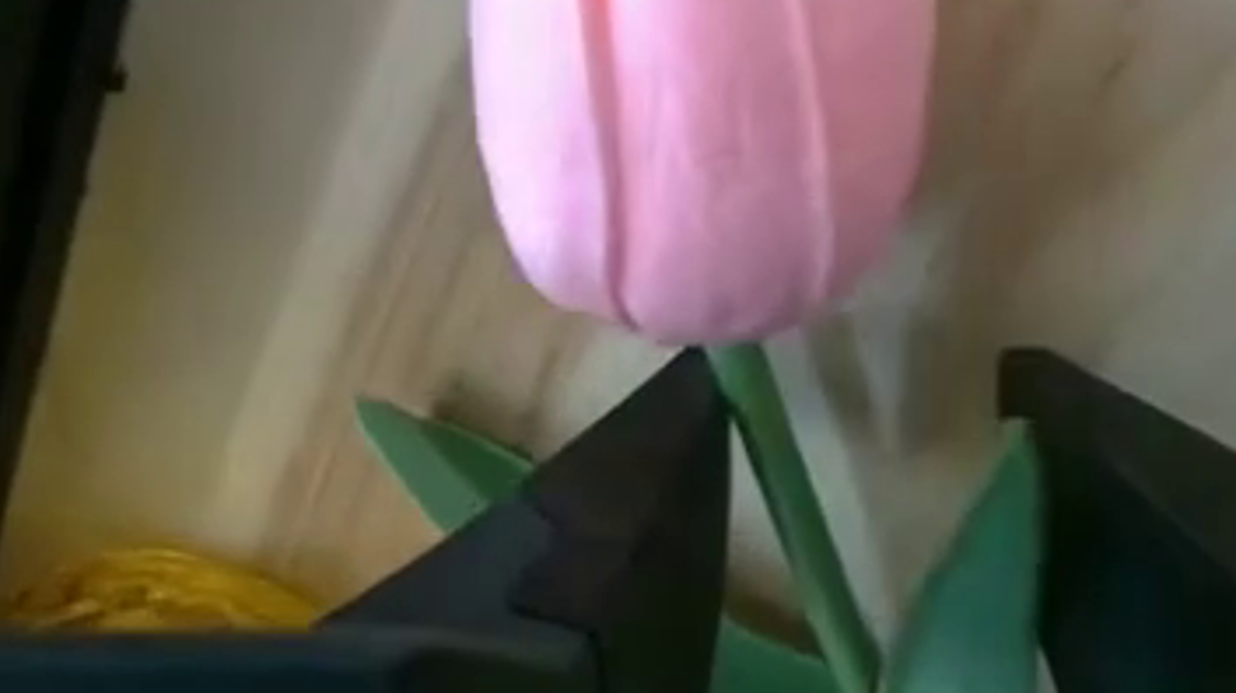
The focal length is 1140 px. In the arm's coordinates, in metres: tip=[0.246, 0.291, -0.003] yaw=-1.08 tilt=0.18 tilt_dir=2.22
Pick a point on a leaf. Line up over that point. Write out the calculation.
Leaf: at (968, 610)
Going straight down, the gripper lands at: (873, 382)
Gap right in the image: about 0.010 m
Gap up in the image: about -0.010 m
Image right, in the arm's axes = (cos(yaw), sin(yaw)) = (cos(-1.08), sin(-1.08)) = (0.471, -0.882)
Image up, in the arm's axes = (-sin(yaw), cos(yaw)) = (0.882, 0.471)
Move = gap right * image right + gap up * image up = 0.010 * (0.471, -0.882) + (-0.010) * (0.882, 0.471) = (-0.004, -0.014) m
New position = tip + move = (0.246, 0.291) + (-0.004, -0.014) = (0.242, 0.277) m
Distance to move = sqrt((-0.004)^2 + (-0.014)^2) = 0.015 m
Lined up to begin with (within 0.02 m)? 0.015 < 0.02, so yes
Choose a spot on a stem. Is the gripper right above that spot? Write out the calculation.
Stem: at (765, 414)
Going straight down, the gripper lands at: (873, 382)
Gap right in the image: about -0.008 m
Gap up in the image: about 0.004 m
Image right, in the arm's axes = (cos(yaw), sin(yaw)) = (cos(-1.08), sin(-1.08)) = (0.471, -0.882)
Image up, in the arm's axes = (-sin(yaw), cos(yaw)) = (0.882, 0.471)
Move = gap right * image right + gap up * image up = -0.008 * (0.471, -0.882) + 0.004 * (0.882, 0.471) = (0.000, 0.009) m
New position = tip + move = (0.246, 0.291) + (0.000, 0.009) = (0.246, 0.300) m
Distance to move = sqrt(0.000^2 + 0.009^2) = 0.009 m
Lined up (within 0.02 m)? 0.009 < 0.02, so yes
